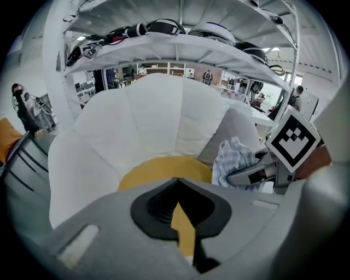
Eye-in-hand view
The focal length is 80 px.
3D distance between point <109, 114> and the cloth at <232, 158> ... 39.6 cm
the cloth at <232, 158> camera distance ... 16.4 cm
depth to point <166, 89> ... 29.7 cm
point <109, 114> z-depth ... 24.1 cm
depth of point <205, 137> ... 34.7 cm
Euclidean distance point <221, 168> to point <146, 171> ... 25.2 cm
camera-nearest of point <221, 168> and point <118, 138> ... point <221, 168>
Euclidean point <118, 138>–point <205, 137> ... 34.0 cm
